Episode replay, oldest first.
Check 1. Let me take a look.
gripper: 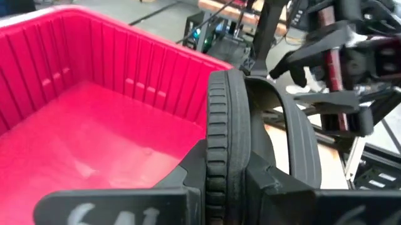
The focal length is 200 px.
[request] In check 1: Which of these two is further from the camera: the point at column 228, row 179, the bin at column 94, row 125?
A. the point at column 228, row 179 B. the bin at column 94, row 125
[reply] B.
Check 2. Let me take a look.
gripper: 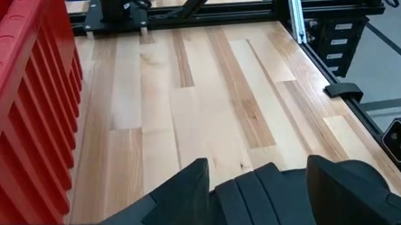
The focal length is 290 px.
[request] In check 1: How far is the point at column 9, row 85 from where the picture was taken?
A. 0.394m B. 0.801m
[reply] A.
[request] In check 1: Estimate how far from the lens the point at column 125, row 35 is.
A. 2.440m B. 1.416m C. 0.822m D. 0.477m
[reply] D.
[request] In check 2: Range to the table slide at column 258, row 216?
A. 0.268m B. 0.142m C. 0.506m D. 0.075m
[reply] A.
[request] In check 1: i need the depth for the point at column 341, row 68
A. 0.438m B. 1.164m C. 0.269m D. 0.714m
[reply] C.
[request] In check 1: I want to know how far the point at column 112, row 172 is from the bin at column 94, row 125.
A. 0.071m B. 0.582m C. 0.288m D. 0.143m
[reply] D.
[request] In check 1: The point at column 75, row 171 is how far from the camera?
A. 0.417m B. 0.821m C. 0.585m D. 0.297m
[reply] A.
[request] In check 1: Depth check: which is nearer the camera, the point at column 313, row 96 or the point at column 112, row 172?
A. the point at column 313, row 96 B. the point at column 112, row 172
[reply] A.
